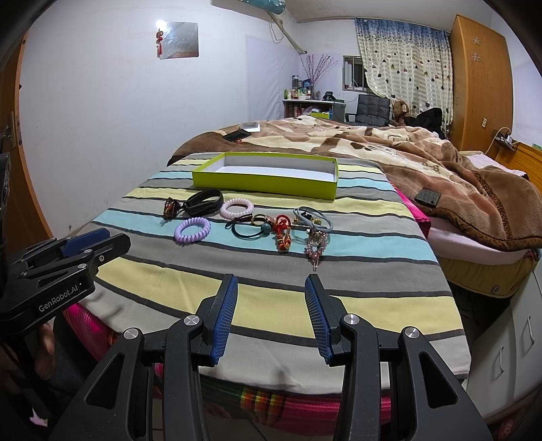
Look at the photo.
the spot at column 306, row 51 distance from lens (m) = 2.21
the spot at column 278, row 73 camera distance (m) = 2.18
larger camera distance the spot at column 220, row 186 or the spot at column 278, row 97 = spot at column 278, row 97
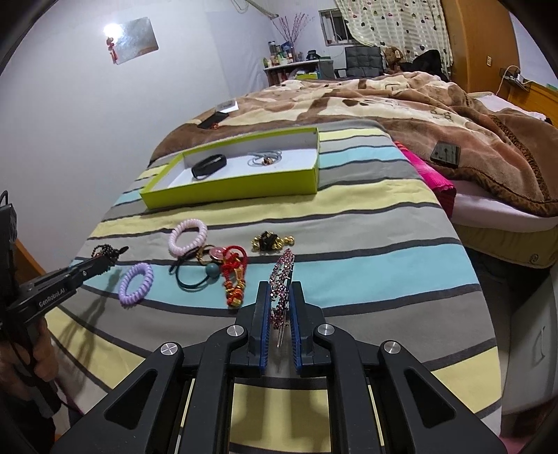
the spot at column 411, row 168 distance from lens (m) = 0.24
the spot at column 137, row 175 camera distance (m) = 1.35
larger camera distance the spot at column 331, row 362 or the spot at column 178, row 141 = spot at column 178, row 141
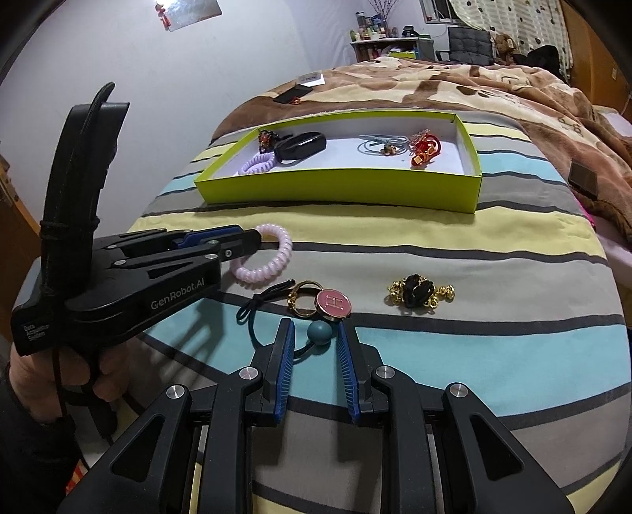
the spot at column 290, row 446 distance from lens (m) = 0.09
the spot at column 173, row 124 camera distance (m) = 1.12
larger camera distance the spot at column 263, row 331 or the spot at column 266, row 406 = spot at column 263, row 331
